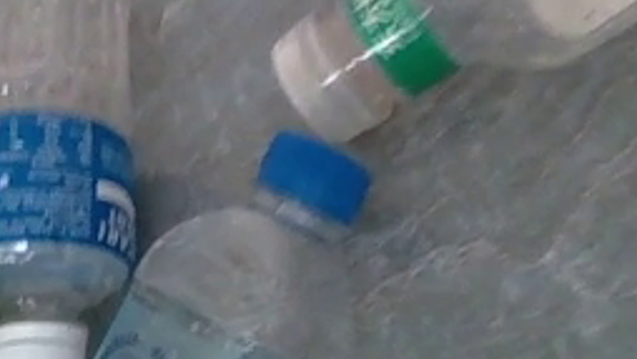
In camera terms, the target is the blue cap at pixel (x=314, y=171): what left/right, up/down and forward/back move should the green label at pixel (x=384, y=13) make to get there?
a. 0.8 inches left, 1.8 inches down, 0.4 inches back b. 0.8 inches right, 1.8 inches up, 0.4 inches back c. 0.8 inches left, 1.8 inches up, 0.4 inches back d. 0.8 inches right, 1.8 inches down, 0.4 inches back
a
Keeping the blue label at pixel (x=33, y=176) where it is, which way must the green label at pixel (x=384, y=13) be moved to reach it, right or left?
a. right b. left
b
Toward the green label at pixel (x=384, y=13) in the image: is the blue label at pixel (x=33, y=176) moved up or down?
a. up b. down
a
